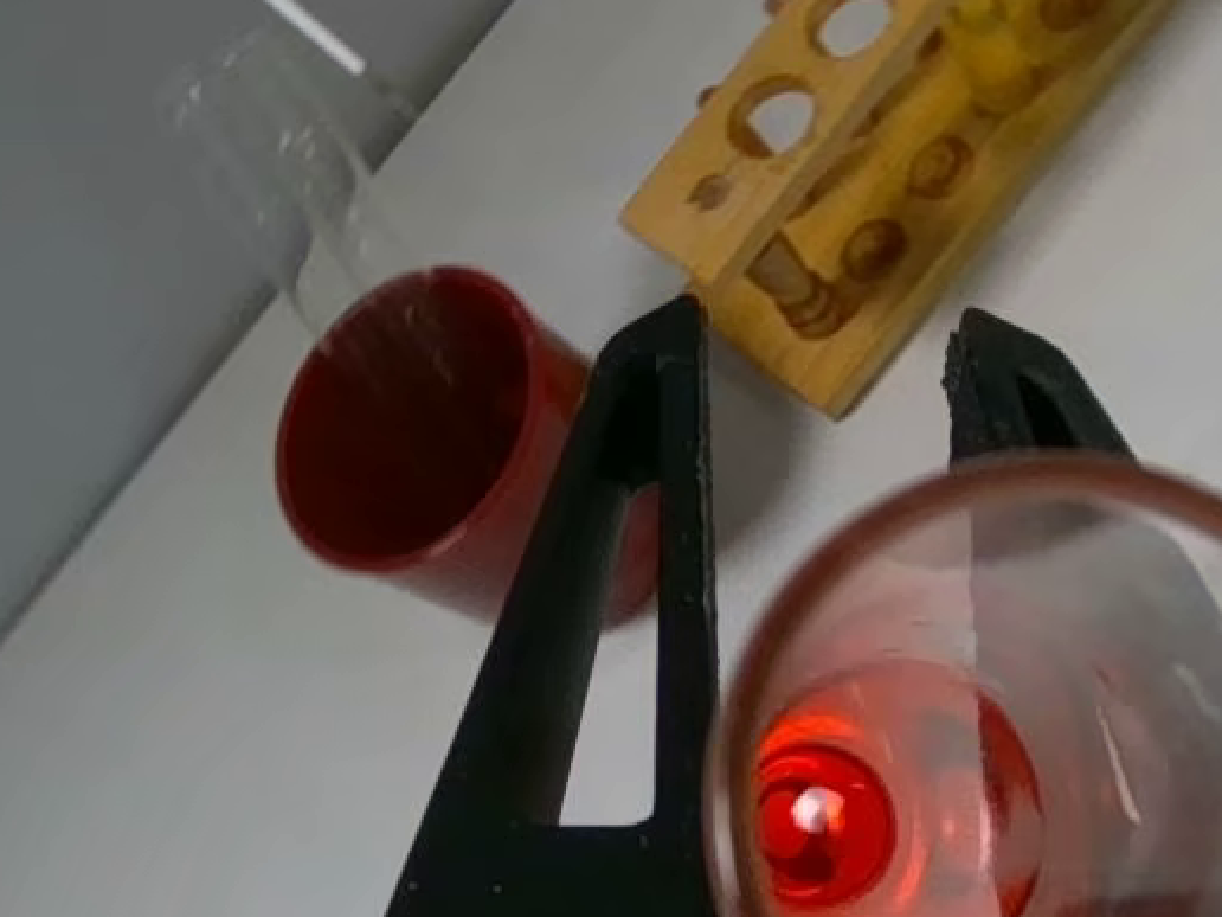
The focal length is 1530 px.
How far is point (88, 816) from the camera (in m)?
0.512
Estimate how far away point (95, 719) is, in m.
0.525
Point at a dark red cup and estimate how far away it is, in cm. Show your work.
Location: (434, 401)
Edges: (367, 573), (483, 273)
Size in the image = √((483 − 367)² + (573 − 273)²) = 322 px
True size ≈ 8.2 cm
Distance = focal length × true size / size in the image = 1530 × 8.2 / 322 = 39.0 cm
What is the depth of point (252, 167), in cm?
52.9
